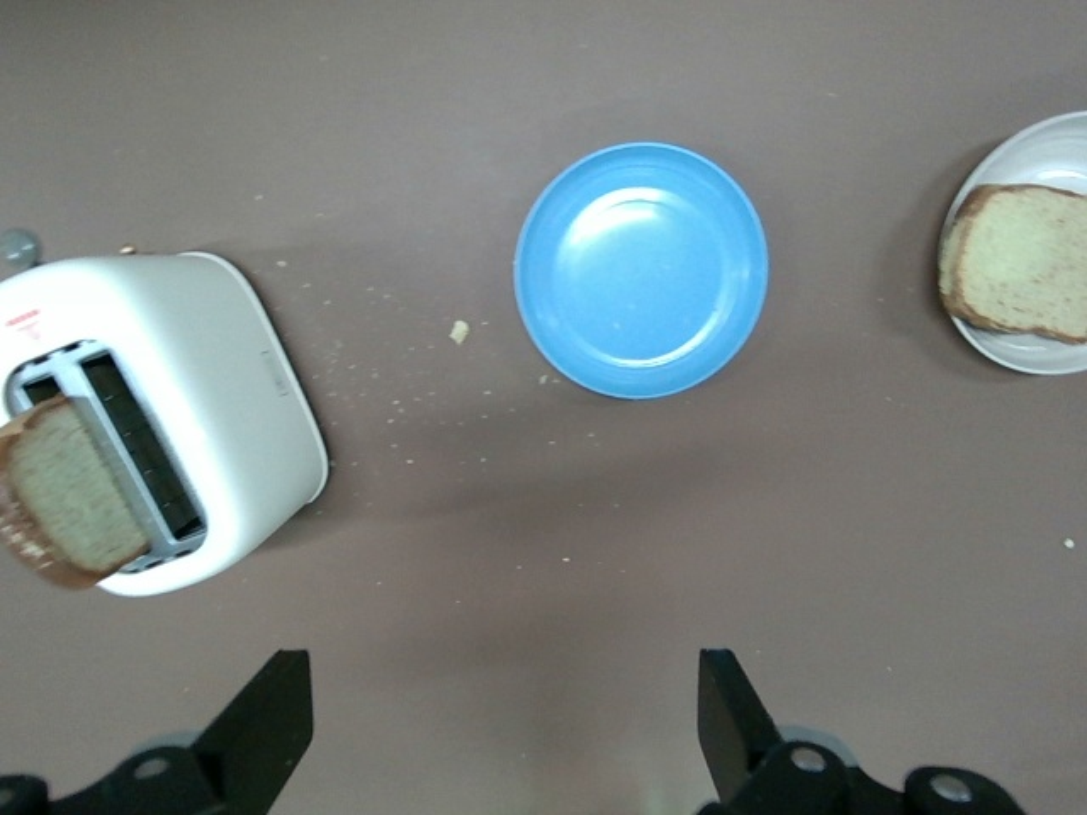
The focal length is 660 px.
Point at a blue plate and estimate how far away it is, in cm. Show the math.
Pixel: (639, 264)
Endpoints: (641, 143), (641, 398)
Size in the image = 398 - 143 = 255 px
Real size ~ 19.8 cm
Distance from the camera = focal length * real size / size in the image = 660 * 19.8 / 255 = 51.2 cm
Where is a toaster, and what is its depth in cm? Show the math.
Pixel: (163, 340)
Endpoints: (81, 259), (233, 563)
Size in the image = sqrt((233 - 81)**2 + (563 - 259)**2) = 340 px
Real size ~ 21.1 cm
Distance from the camera = focal length * real size / size in the image = 660 * 21.1 / 340 = 41.0 cm
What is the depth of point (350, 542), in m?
0.601
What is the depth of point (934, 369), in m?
0.552
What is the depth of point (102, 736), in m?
0.657
